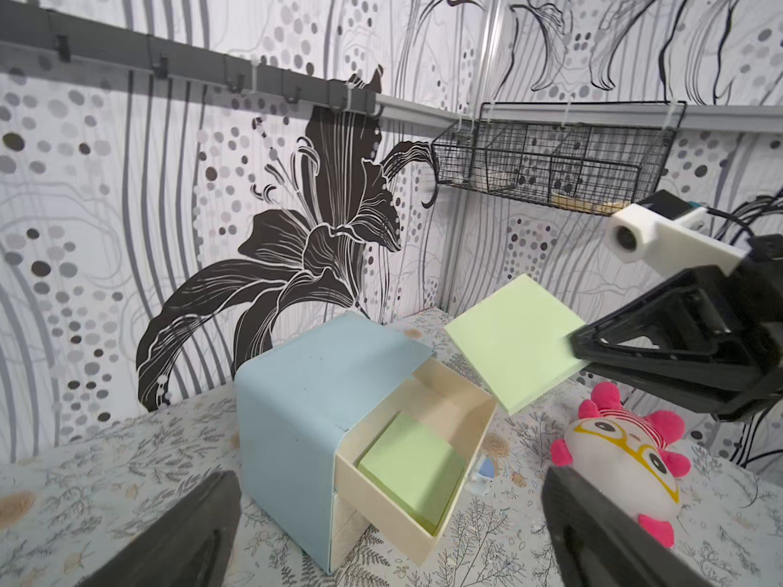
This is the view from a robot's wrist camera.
**Question:** Is the soft plush toy situated farther than 27 cm from the tips of the gripper's fingers, straight-line? True or false?
**Answer:** true

**Question:** Quick check: is the hand left or right of the drawer located at column 437, row 398 in the frame?
**Answer:** left

